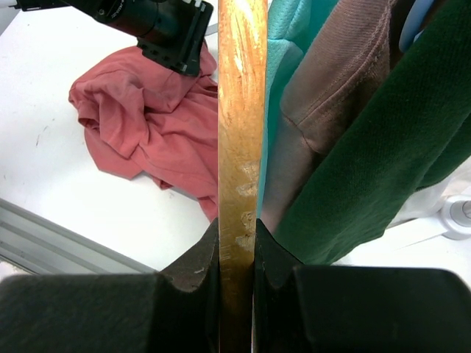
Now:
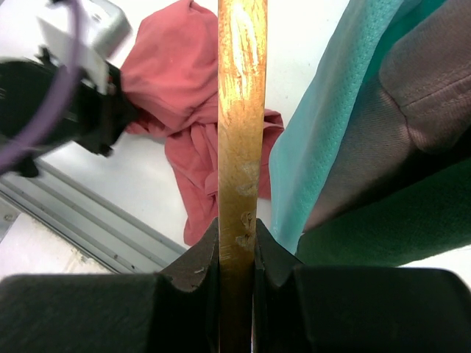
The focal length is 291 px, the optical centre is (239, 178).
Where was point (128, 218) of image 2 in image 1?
[112, 254]
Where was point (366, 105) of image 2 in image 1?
[279, 126]
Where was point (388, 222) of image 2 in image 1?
[306, 204]
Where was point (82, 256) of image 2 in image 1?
hidden
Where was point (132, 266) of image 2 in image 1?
hidden
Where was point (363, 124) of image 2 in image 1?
[280, 139]
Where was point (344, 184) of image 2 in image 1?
[282, 186]
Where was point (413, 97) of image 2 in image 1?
[300, 118]
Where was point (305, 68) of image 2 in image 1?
hidden
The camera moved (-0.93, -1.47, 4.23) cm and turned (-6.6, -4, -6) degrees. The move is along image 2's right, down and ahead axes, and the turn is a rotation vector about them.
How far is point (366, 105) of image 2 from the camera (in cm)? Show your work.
In image 1: (279, 126)
Lens distortion: small
Without the rotation = (279, 126) rotated by (6.6, 4, 6) degrees = (309, 95)
Shift in x = 309 - 366 = -57 px
Pixels from centre = 309 - 239 = 70 px
Depth = (focal length · move right - pixels from centre · move ahead) / shift = (291 · (-0.93) - 70 · 4.23) / (-57) = (-270.63 - 296.1) / (-57) = -566.73 / (-57) = 9.9 cm
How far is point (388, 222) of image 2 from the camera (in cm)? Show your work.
In image 1: (306, 204)
Lens distortion: small
Without the rotation = (306, 204) rotated by (6.6, 4, 6) degrees = (326, 179)
Shift in x = 326 - 388 = -62 px
Pixels from centre = 326 - 239 = 87 px
Depth = (focal length · move right - pixels from centre · move ahead) / shift = (291 · (-0.93) - 87 · 4.23) / (-62) = (-270.63 - 368.01) / (-62) = -638.64 / (-62) = 10.3 cm
